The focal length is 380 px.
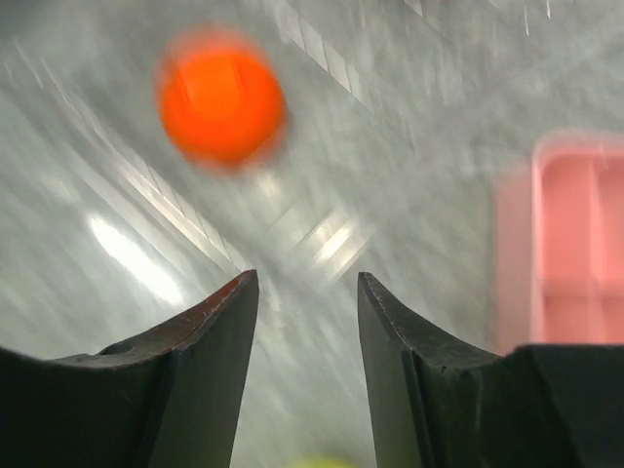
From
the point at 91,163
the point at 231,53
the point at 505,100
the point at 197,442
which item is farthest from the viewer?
the point at 505,100

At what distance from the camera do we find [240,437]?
357mm

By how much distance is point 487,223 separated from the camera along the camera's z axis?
383mm

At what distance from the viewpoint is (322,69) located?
0.376 metres

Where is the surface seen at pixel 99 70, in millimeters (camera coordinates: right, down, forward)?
(-208, -153, 360)

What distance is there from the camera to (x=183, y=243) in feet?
1.180

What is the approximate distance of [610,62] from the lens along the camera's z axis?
0.400m

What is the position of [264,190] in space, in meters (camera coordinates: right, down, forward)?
(-0.052, -0.040, 0.367)

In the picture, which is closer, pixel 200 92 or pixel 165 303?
pixel 200 92

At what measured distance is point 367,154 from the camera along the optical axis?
376mm

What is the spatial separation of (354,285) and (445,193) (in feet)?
0.420

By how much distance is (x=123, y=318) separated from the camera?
353 mm

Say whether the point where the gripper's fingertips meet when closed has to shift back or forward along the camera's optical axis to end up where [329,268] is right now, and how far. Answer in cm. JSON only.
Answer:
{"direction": "forward", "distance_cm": 22.0}

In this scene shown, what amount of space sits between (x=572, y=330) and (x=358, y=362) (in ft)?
0.634

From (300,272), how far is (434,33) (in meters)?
0.276

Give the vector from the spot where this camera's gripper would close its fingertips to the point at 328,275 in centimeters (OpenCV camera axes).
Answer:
(1.3, 2.3, 22.0)

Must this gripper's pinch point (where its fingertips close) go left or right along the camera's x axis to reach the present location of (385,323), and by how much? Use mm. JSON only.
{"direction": "right", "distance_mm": 21}

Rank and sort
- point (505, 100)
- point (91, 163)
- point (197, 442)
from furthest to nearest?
point (505, 100)
point (91, 163)
point (197, 442)

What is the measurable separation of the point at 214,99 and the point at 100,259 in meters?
0.185

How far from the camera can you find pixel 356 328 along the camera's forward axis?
369 mm

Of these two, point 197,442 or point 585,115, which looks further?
point 585,115

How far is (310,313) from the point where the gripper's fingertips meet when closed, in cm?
22.5

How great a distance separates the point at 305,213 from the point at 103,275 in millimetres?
196

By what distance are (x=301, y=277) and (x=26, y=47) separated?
1.103ft

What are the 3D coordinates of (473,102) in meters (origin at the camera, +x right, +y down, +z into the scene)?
(0.156, -0.131, 0.387)

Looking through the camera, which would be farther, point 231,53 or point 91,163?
point 91,163

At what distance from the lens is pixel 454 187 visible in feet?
1.253
